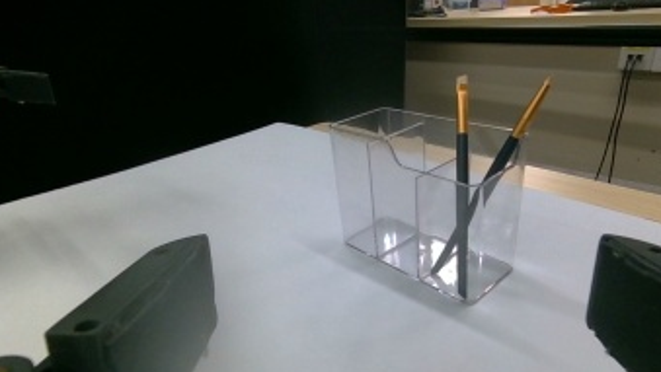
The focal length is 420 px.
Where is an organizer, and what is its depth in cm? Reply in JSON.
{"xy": [388, 197], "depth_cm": 28.9}
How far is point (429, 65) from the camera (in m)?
1.685
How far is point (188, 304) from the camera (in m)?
0.076
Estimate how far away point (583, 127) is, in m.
1.383
